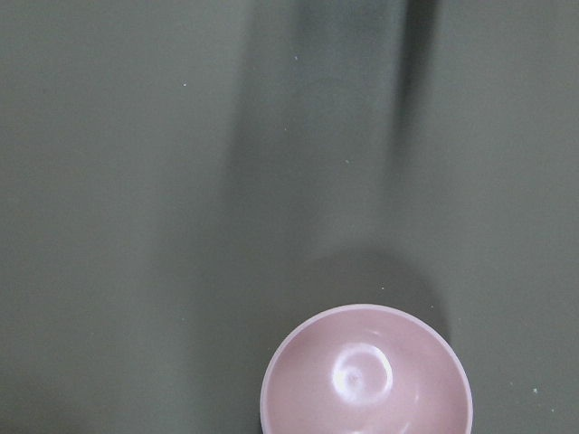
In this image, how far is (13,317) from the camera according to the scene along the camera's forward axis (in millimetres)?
341

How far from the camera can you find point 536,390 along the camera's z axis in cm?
31.7

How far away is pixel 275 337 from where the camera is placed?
330mm

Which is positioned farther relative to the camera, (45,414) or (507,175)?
(45,414)

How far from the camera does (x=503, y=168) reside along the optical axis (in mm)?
318

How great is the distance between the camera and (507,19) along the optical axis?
318mm

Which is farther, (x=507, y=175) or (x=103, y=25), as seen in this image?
(x=103, y=25)

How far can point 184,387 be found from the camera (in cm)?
33.2

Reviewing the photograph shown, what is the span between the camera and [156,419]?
1.094 feet

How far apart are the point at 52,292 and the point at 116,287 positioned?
0.054 metres

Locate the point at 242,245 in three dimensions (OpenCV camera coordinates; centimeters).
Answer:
(-3.8, 2.4, 33.0)

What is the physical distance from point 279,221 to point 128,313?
142 millimetres

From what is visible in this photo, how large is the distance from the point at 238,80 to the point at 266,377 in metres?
0.223

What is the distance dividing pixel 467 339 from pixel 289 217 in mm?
165

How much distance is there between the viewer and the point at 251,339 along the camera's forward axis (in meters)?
0.330

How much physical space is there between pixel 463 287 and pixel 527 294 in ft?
0.157

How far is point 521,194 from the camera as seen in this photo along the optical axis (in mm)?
317

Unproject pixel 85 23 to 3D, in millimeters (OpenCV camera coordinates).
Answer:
(-167, -157, 340)

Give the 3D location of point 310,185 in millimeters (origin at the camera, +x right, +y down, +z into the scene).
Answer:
(16, -23, 327)
